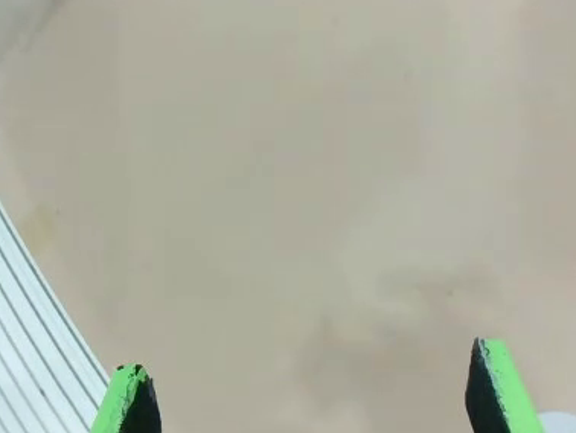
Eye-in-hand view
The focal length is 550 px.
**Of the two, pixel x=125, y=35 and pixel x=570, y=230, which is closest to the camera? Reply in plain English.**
Comparing pixel x=125, y=35 with pixel x=570, y=230, the nearer to the camera is pixel x=570, y=230.

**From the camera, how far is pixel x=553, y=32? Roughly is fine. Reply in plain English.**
Measured from the camera, pixel x=553, y=32 is 0.47 m away.

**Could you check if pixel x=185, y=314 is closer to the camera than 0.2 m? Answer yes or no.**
no

